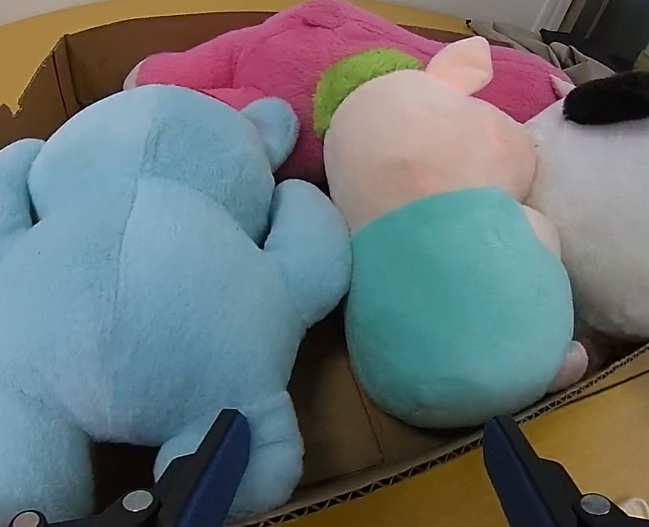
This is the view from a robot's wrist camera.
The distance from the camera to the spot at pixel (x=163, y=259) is 119mm.
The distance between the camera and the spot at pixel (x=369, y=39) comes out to 238mm.
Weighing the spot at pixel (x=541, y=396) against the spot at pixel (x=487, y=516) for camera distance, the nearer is the spot at pixel (x=541, y=396).
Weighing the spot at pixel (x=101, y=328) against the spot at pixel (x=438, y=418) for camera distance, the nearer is the spot at pixel (x=101, y=328).
